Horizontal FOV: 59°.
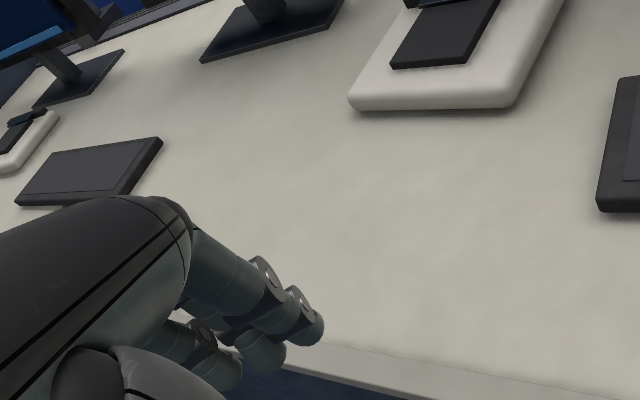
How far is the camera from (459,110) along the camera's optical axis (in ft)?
2.209

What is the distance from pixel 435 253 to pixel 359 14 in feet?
1.839

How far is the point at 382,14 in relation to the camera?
929mm

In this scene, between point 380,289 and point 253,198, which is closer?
point 380,289

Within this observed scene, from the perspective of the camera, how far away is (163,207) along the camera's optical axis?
0.445 feet

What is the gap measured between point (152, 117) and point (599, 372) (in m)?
1.012

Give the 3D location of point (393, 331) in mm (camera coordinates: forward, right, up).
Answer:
(527, 69, -123)

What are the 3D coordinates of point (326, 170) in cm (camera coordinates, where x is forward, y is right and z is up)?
(74.3, 0.9, 3.9)

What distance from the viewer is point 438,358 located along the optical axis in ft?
1.591

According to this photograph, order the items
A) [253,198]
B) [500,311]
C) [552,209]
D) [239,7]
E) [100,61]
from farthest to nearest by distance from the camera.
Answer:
[100,61] → [239,7] → [253,198] → [552,209] → [500,311]

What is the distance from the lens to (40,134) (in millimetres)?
1509

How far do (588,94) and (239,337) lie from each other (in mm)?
495

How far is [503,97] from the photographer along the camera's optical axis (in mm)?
613

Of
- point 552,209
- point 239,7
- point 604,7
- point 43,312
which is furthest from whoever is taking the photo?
point 239,7

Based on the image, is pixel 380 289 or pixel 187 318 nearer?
pixel 380 289

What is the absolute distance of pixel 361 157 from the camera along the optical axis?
0.719m

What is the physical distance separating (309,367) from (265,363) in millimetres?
327

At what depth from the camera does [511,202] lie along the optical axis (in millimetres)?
547

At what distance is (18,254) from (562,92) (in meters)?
0.608

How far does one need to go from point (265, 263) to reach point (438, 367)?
1.050 ft

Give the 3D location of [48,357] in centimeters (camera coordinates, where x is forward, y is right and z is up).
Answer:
(7.8, -3.7, -2.2)

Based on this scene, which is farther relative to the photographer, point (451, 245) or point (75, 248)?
point (451, 245)

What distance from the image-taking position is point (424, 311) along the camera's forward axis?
1.715 ft
